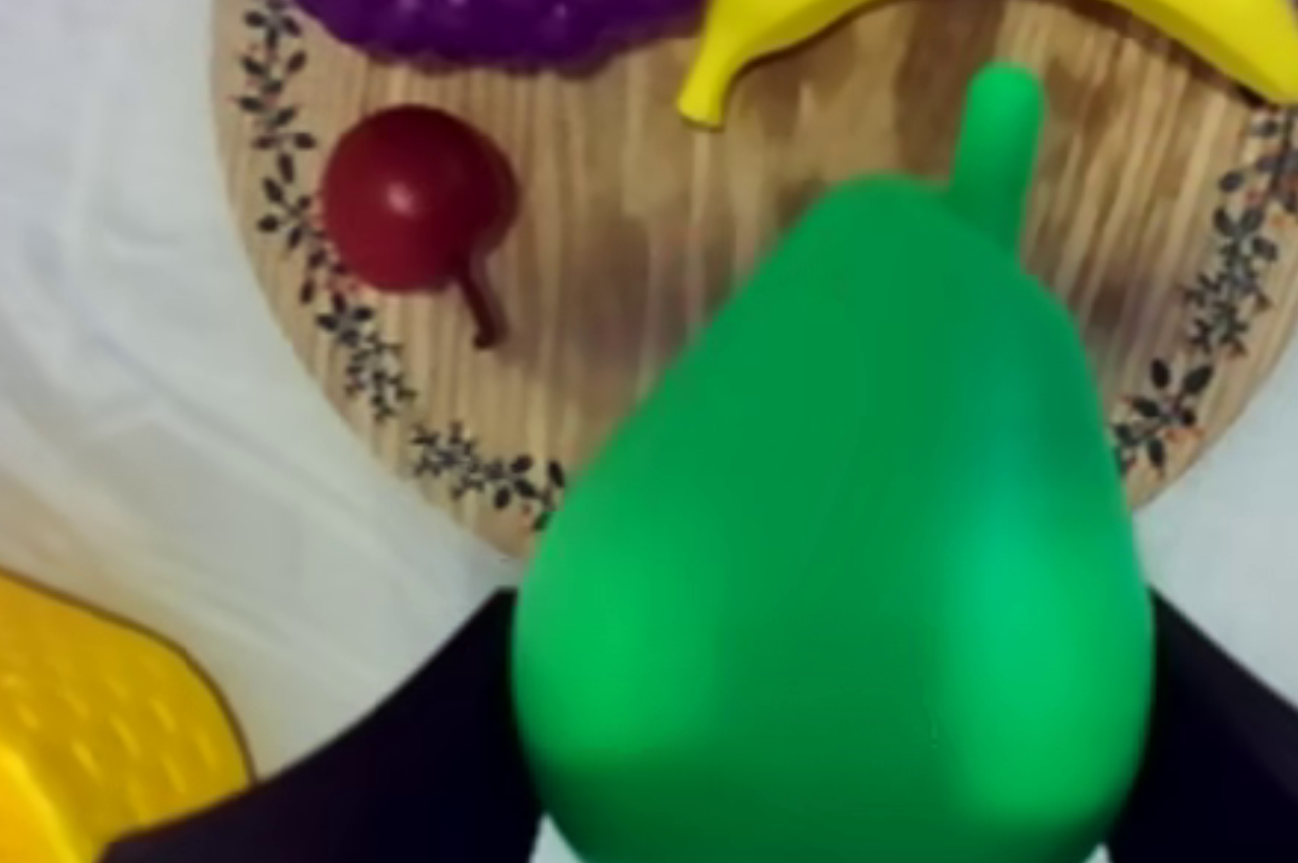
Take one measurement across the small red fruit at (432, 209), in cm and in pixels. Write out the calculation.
Physical span ~ 5.0 cm
Endpoints: (390, 290), (475, 128)
Span in the image = sqrt((475 - 390)**2 + (290 - 128)**2) = 183 px
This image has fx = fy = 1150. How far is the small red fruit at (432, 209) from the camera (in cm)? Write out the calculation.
Distance from the camera = focal length * physical span / span in the image = 1150 * 5.0 / 183 = 31.4 cm
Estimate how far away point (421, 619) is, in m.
0.371
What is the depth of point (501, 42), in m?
0.278
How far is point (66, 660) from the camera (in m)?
0.341
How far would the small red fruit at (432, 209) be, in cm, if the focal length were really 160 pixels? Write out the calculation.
Distance from the camera = focal length * physical span / span in the image = 160 * 5.0 / 183 = 4.4 cm
